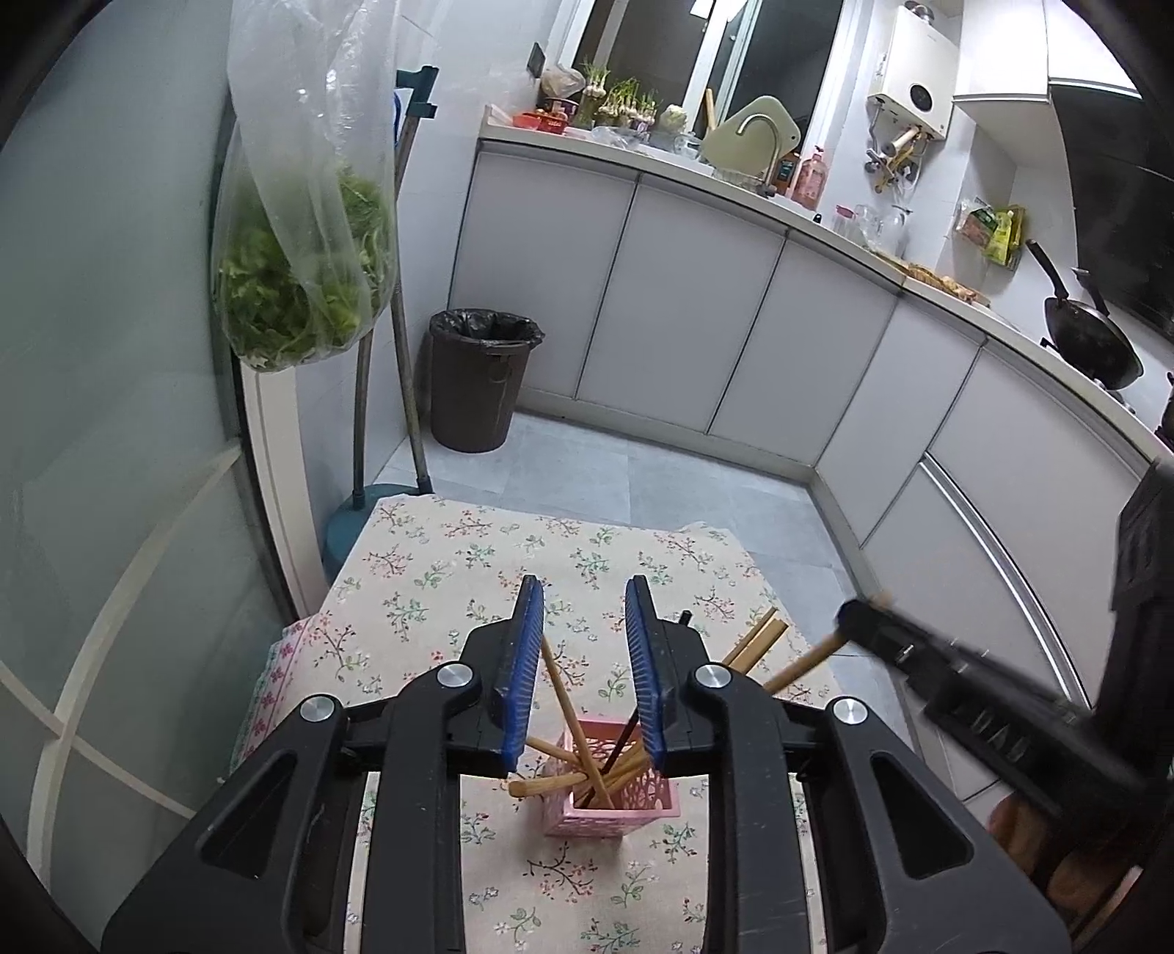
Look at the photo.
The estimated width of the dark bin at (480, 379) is 0.232 meters.
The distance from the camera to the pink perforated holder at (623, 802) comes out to 0.308 meters.
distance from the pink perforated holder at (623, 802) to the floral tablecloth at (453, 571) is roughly 0.294 meters
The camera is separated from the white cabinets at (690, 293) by 1.090 meters.
